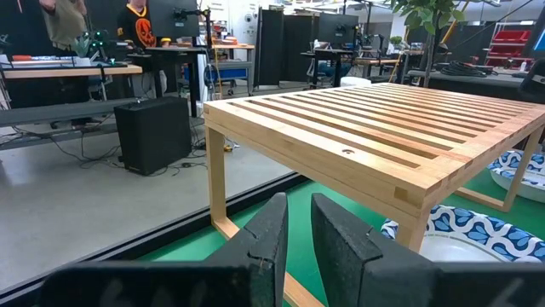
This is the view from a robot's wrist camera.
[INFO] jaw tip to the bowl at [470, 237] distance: 0.34 m
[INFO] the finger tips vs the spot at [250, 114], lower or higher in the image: lower
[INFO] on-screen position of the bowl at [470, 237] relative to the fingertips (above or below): below
